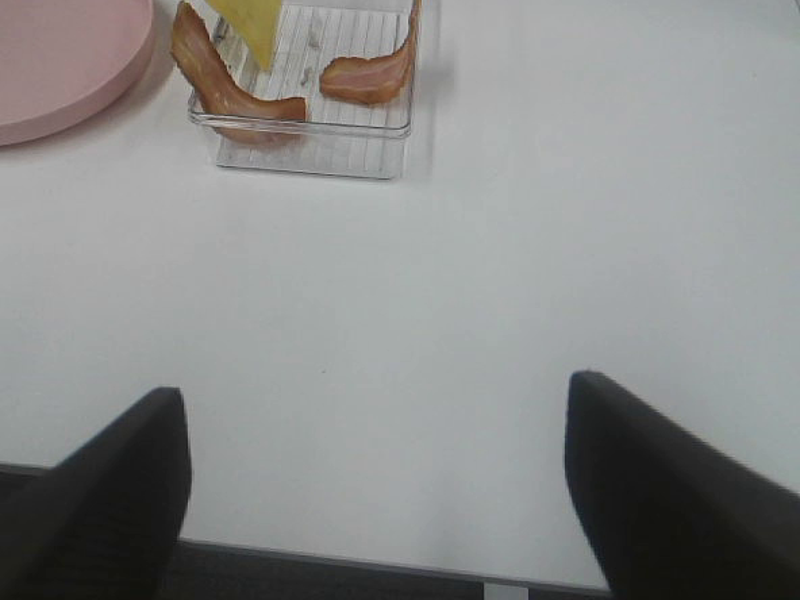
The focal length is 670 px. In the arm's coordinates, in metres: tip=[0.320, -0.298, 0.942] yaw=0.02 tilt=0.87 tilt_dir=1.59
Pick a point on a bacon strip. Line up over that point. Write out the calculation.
Bacon strip: pixel (362, 80)
Spot straight below the gripper: (352, 547)
Error right in the image ≈ 0.006 m
Error up in the image ≈ 0.292 m
Image right, in the arm's axes = (cos(yaw), sin(yaw)) = (cos(0.02), sin(0.02)) = (1.000, 0.020)
Image up, in the arm's axes = (-sin(yaw), cos(yaw)) = (-0.020, 1.000)
Move = error right × image right + error up × image up = 0.006 × (1.000, 0.020) + 0.292 × (-0.020, 1.000) = (0.000, 0.292) m
New position = tip + move = (0.320, -0.298) + (0.000, 0.292) = (0.320, -0.006) m
Length of the move = √(0.000² + 0.292²) = 0.292 m
Lined up before moving (within 0.02 m)? 0.292 ≥ 0.02, so no
